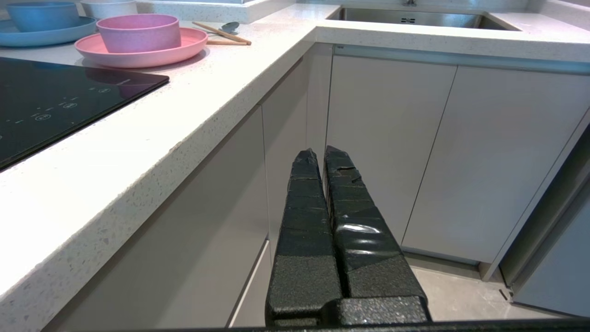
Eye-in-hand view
Determine whether point <314, 38> is positioned farther from the camera than point <463, 308>.
a. Yes
b. No
-> b
Tell me if point <567, 188> is farther away than point <50, 50>.
a. No
b. Yes
-> b
closer to camera: point <29, 128> or point <586, 93>?
a. point <29, 128>
b. point <586, 93>
-> a
What's the depth to point <19, 60>?
a. 44.0 centimeters
b. 76.8 centimeters
-> a
